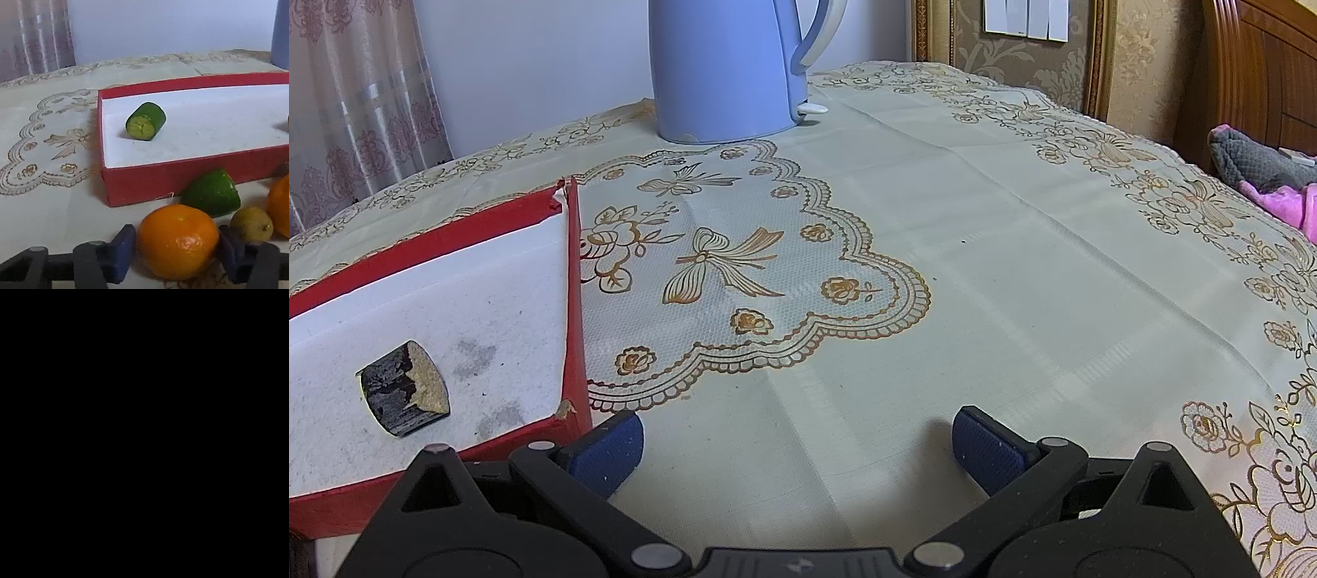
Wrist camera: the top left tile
What's the actual width across the mandarin at pixel (178, 244) (meters)? Answer: About 0.040 m.
What's the distance between the small yellow fruit at pixel (252, 224) and the red box at pixel (185, 182) (meters)? Answer: That's roughly 0.064 m.
depth of the small yellow fruit at pixel (252, 224)
Use meters. Answer: Approximately 0.153 m.
